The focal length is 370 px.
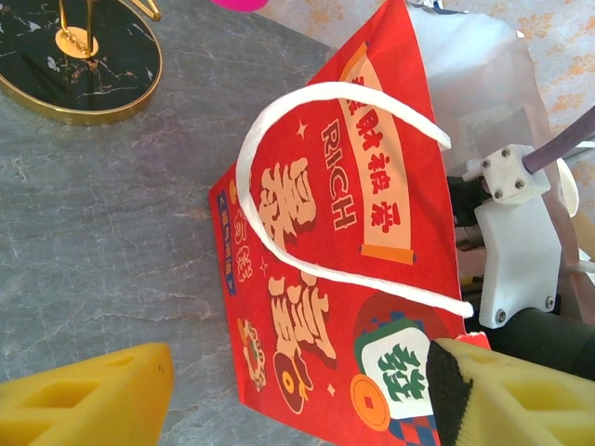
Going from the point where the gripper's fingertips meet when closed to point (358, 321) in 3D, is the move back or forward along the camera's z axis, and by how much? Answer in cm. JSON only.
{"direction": "forward", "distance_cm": 8.9}

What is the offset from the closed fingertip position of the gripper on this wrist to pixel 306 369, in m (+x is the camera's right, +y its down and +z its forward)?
(0.007, 0.057, 0.137)

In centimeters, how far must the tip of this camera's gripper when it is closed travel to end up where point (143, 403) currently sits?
3.7

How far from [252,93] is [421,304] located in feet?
1.235

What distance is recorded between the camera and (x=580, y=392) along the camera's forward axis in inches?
2.51

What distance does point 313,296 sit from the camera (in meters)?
0.214

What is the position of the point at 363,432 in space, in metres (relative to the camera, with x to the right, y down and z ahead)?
(0.037, 0.108, 0.188)

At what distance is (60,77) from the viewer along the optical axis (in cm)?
33.0

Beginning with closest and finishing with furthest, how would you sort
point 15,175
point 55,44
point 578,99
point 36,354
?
1. point 36,354
2. point 15,175
3. point 55,44
4. point 578,99

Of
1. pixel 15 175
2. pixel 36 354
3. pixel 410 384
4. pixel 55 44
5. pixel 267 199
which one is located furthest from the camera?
pixel 55 44

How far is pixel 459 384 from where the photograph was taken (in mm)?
75

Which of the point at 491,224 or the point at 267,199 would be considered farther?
the point at 267,199

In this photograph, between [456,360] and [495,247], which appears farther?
[495,247]

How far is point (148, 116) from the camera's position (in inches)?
14.98

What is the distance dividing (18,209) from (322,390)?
282 millimetres

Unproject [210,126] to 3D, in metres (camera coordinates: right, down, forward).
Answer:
(-0.093, -0.110, 0.412)

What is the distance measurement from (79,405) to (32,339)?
278 millimetres

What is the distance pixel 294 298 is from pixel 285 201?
0.205 feet

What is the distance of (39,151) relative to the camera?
32.1 cm

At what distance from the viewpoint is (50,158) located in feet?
1.063

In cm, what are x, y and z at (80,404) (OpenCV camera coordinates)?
(-3.7, 3.1, 6.3)

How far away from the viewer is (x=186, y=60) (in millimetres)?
424

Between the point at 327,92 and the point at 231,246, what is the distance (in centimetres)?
19.6

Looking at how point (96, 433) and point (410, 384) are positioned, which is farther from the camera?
point (410, 384)

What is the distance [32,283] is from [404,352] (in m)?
0.289

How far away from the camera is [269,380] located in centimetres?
27.9

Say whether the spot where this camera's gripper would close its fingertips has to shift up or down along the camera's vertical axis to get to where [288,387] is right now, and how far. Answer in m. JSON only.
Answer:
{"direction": "down", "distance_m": 0.079}
